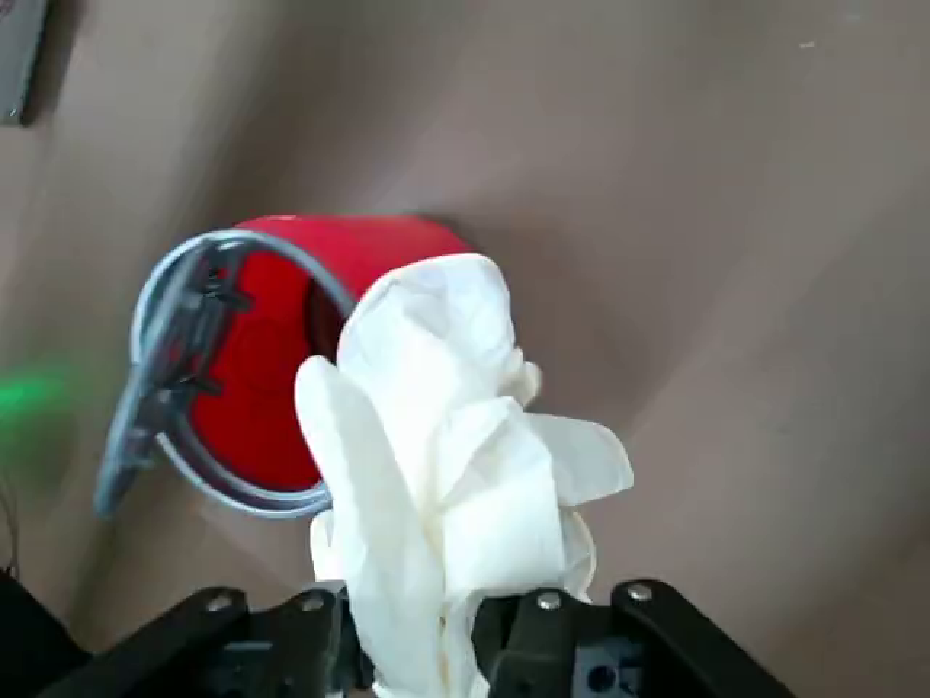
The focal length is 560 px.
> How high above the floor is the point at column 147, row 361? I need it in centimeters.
22.8
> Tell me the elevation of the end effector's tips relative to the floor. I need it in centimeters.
31.9
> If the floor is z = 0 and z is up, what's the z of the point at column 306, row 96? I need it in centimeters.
0.0
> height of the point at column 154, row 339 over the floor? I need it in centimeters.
22.5
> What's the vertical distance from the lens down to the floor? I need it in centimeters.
44.8
